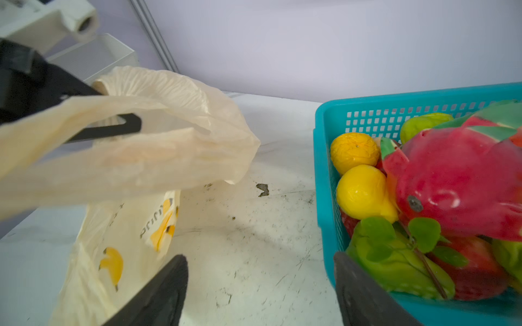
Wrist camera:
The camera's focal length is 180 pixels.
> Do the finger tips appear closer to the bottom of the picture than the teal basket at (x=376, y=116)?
yes
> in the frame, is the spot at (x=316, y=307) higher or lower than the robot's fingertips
lower
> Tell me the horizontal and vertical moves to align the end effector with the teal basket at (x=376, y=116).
19.2 cm to the right, then 1.2 cm up
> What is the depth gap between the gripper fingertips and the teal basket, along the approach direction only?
22.5 cm
